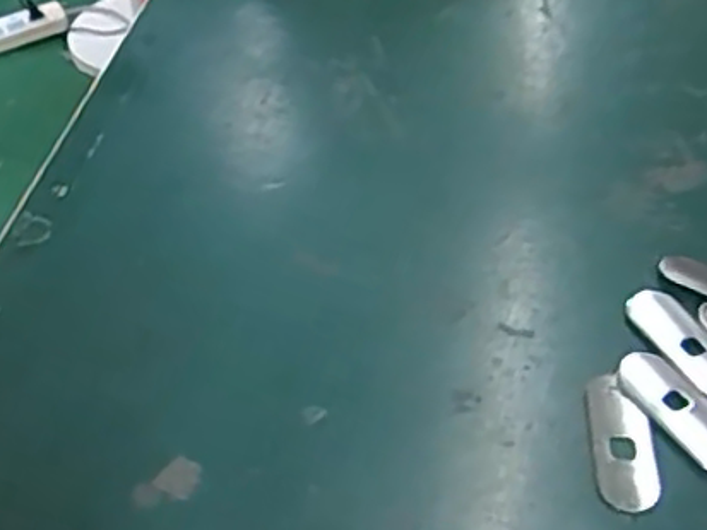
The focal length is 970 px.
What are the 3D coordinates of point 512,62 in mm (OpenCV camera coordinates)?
(74, -94, 452)

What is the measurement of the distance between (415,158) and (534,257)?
0.072 meters

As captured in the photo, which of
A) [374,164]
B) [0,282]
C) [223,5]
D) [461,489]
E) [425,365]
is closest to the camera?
[461,489]

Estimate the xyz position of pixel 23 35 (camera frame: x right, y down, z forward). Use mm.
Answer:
(-577, -402, 1685)

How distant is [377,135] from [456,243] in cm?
7.2

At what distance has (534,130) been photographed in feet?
1.369

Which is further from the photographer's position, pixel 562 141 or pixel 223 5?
pixel 223 5

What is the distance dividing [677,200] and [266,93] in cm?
19.0

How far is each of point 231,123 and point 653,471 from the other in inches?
9.38

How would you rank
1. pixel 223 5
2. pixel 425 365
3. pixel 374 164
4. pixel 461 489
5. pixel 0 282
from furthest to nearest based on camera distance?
pixel 223 5 → pixel 374 164 → pixel 0 282 → pixel 425 365 → pixel 461 489

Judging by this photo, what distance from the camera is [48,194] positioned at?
0.398 meters

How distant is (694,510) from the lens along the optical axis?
291mm

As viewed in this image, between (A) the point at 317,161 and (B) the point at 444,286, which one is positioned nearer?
(B) the point at 444,286

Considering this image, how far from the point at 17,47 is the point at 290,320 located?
4.926ft

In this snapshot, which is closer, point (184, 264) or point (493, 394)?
point (493, 394)

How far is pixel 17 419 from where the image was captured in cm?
32.0

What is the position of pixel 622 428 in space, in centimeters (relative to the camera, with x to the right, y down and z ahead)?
(8.6, 5.2, 31.2)

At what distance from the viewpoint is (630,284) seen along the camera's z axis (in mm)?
353

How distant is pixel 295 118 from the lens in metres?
0.437

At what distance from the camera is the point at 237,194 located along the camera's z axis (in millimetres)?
407

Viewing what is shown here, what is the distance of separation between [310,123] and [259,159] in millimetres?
31

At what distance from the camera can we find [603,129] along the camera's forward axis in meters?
0.413

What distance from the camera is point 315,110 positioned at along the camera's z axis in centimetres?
44.1
